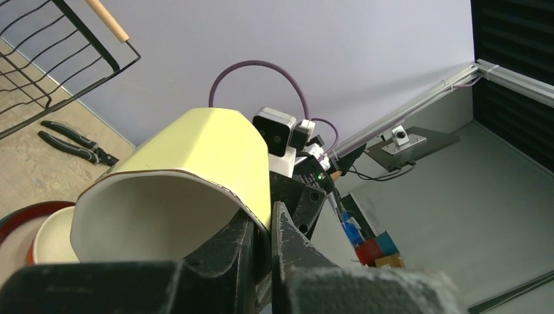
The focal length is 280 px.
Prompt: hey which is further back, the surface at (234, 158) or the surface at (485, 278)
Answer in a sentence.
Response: Of the two, the surface at (234, 158) and the surface at (485, 278), the farther is the surface at (485, 278).

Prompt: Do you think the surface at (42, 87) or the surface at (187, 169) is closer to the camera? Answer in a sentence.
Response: Out of the surface at (42, 87) and the surface at (187, 169), closest to the camera is the surface at (187, 169).

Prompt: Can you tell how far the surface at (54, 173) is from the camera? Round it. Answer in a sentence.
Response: In camera coordinates, the surface at (54, 173) has a depth of 0.46 metres.

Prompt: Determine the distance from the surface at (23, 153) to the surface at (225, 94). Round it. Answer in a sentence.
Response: The distance from the surface at (23, 153) to the surface at (225, 94) is 0.43 metres.

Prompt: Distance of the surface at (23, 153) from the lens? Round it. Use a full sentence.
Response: The camera's distance to the surface at (23, 153) comes out to 0.43 metres.

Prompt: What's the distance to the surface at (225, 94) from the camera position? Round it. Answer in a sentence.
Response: The distance between the lens and the surface at (225, 94) is 0.74 metres.

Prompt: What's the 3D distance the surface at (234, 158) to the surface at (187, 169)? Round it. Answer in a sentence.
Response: The segment joining the surface at (234, 158) and the surface at (187, 169) has a length of 0.03 metres.

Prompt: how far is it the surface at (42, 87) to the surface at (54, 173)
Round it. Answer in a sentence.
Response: From the surface at (42, 87) to the surface at (54, 173) it is 0.19 metres.

